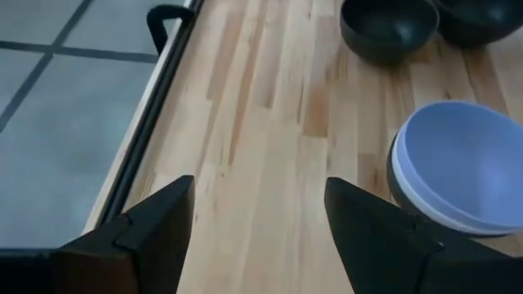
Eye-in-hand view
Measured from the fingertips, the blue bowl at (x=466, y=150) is 38.6 cm away.
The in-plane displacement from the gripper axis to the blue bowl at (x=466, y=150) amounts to 27.6 cm to the right and 8.8 cm down.
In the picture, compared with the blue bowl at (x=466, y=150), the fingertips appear lower.
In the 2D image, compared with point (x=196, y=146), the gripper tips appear lower.
